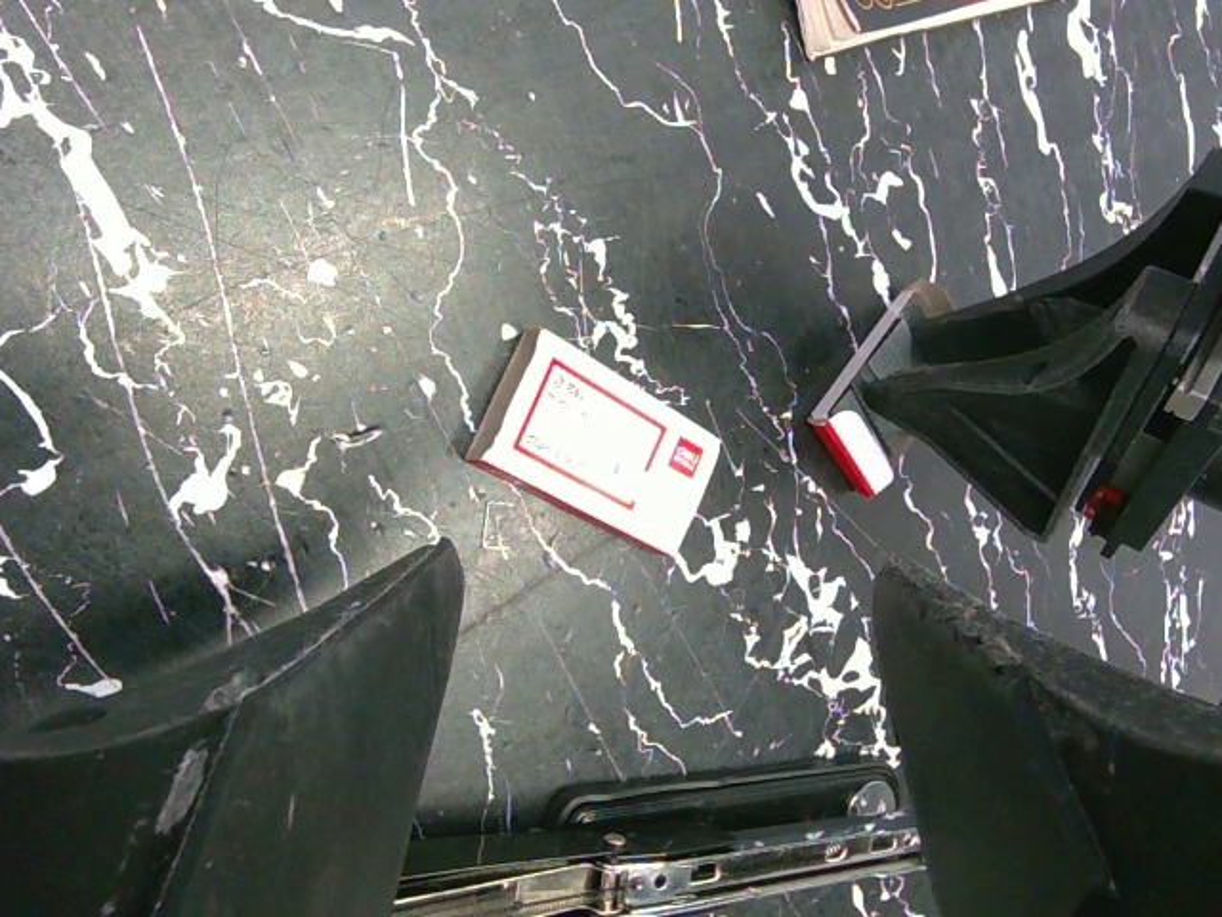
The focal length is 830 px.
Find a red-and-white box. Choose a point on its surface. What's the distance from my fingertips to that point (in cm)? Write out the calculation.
Where the fingertips would meet: at (658, 565), depth ~ 14.9 cm
Red-and-white box: at (583, 438), depth ~ 22.5 cm
Ahead = object depth - fingertip depth = 22.5 - 14.9 = 7.6 cm
Right of the fingertips ~ -2.2 cm
Down from the fingertips ~ -2.5 cm
Straight-line distance = sqrt(ahead**2 + right**2 + down**2) = sqrt(7.6**2 + (-2.2)**2 + (-2.5)**2) = 8.3 cm
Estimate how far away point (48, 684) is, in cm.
16.8
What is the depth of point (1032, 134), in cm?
35.7
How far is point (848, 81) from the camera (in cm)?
29.0
